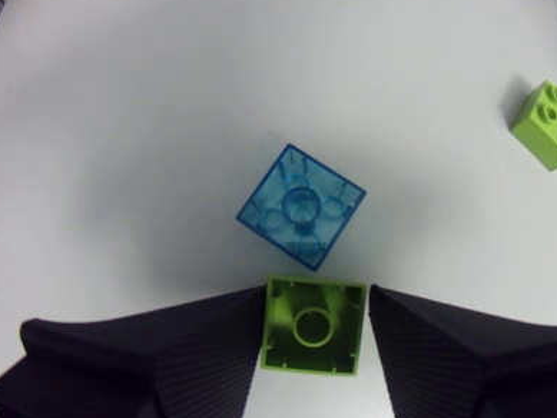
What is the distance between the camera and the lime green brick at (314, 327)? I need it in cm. 11.7 centimetres.
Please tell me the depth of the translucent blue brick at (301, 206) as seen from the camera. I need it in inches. 4.2 inches.
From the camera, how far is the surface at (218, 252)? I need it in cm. 12.7 centimetres.
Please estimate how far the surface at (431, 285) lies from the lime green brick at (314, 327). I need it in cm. 4.9 centimetres.
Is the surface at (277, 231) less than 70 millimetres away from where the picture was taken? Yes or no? No.
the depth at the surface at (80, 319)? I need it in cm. 12.7 centimetres.
